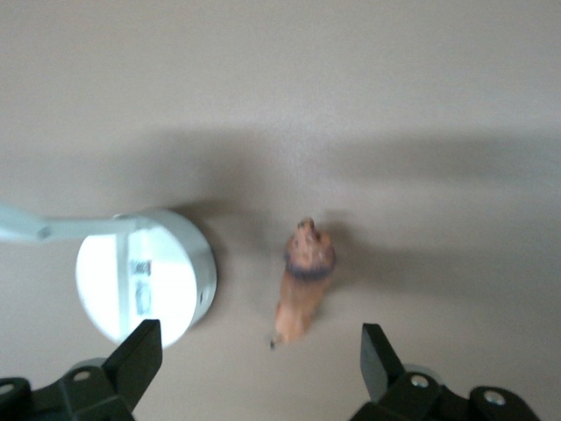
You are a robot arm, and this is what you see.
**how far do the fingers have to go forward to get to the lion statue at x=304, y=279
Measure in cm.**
around 4 centimeters

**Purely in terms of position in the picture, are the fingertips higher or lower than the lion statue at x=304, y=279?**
lower

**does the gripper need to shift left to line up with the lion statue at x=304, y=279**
no

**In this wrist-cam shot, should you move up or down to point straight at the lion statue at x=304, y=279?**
up

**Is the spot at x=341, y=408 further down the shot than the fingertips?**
yes

